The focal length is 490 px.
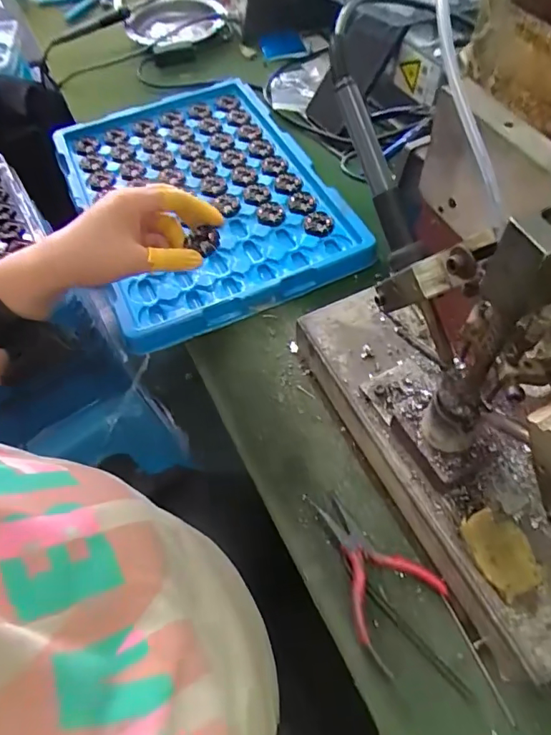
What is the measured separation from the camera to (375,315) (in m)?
0.42

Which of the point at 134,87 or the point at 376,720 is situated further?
the point at 134,87

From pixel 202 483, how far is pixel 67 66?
0.80m

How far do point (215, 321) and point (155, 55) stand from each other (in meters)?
0.57

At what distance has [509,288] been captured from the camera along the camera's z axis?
195mm

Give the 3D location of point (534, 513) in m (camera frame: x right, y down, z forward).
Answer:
(0.173, 0.097, 0.326)

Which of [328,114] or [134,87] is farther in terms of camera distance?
[134,87]

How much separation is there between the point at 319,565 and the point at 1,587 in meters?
0.21

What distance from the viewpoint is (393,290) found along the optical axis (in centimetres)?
29.3

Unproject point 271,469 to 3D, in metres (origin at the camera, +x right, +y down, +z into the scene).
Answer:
(-0.003, 0.085, 0.406)

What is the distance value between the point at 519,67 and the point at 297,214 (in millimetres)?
304

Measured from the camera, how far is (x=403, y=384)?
0.37m

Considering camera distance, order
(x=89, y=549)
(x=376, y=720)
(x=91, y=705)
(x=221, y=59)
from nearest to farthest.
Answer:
1. (x=91, y=705)
2. (x=89, y=549)
3. (x=376, y=720)
4. (x=221, y=59)

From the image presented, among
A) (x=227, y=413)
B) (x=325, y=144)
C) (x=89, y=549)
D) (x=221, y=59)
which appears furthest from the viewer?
(x=221, y=59)

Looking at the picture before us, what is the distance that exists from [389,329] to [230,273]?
7.47 inches

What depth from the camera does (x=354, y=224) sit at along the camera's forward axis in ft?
1.71

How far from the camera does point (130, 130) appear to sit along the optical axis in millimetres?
667

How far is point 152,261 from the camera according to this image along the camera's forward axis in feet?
1.29

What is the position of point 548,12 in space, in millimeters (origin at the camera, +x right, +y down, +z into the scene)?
(170, -221, 304)

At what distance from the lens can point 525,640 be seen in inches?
11.33

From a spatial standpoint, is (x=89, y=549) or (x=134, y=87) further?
(x=134, y=87)

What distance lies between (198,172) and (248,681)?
535 millimetres

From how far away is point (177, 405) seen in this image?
1.41 m
